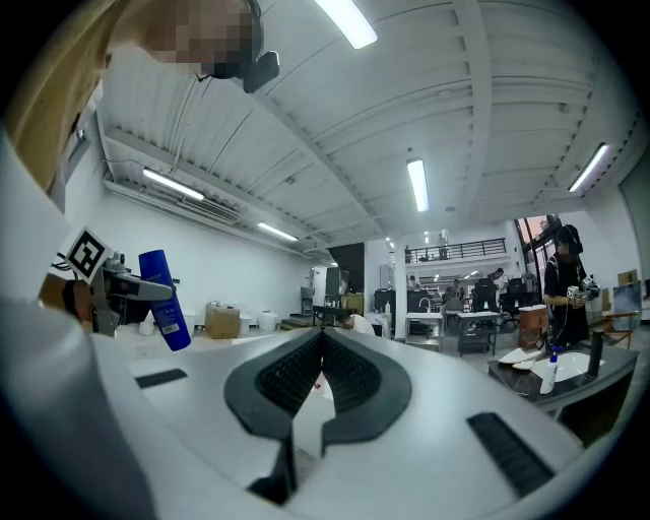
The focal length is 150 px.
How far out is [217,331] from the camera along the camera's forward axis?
270.0cm

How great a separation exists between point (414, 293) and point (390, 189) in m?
2.302

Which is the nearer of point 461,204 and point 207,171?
point 207,171

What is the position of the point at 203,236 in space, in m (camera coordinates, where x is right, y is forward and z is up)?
(-3.042, 3.313, 0.488)

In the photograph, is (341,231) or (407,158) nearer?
(407,158)

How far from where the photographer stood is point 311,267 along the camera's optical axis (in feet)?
19.905

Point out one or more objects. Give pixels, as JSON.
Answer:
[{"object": "blue bottle", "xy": [173, 327]}]

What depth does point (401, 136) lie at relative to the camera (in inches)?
55.51

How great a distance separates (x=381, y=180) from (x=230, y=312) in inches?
153.56

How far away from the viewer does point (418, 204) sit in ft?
7.046

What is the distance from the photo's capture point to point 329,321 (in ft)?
13.088

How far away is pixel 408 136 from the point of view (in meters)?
1.387

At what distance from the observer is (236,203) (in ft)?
9.972

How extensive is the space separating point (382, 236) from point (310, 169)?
2.448 m

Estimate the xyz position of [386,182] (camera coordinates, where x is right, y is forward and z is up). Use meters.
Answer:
(0.993, 2.211, 1.160)

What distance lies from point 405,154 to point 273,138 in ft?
5.540

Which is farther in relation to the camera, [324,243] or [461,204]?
[324,243]

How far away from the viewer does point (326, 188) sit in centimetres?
250.2
